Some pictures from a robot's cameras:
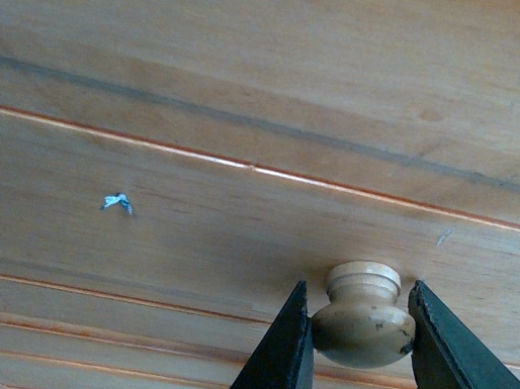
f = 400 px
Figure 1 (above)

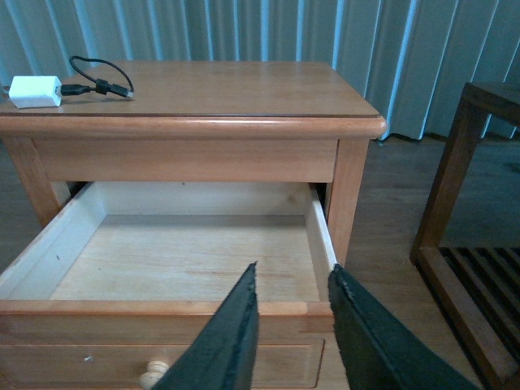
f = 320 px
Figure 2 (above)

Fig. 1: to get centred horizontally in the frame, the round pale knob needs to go left.
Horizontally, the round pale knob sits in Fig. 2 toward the left.
